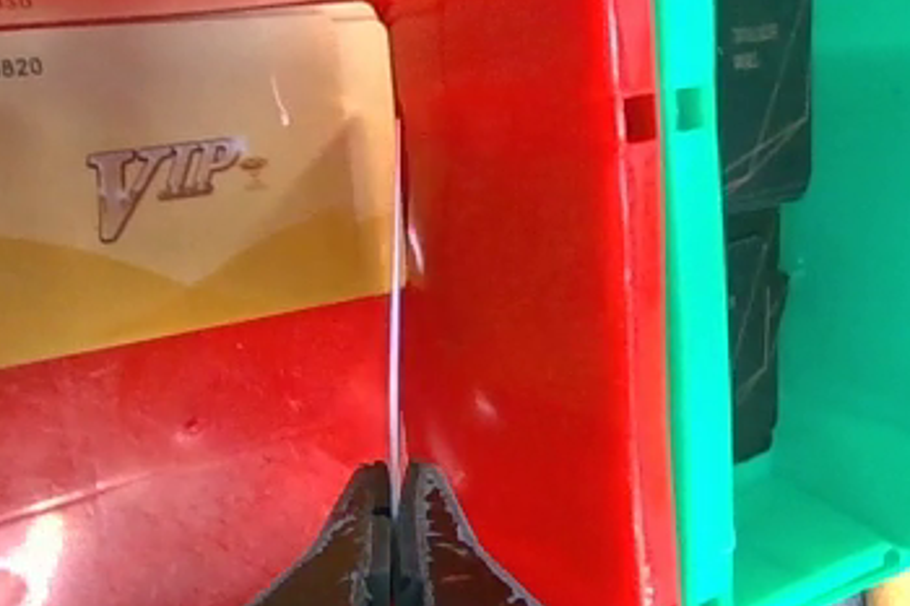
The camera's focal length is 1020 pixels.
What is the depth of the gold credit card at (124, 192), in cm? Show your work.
True size ≈ 5.6 cm
Edges: (111, 25), (137, 339)
Apparent size = √((137 − 111)² + (339 − 25)²) = 315 px
Depth = focal length × true size / apparent size = 1020 × 5.6 / 315 = 18.1 cm
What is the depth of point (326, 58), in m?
0.196
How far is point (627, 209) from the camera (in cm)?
15.9
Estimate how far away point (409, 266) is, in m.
0.218
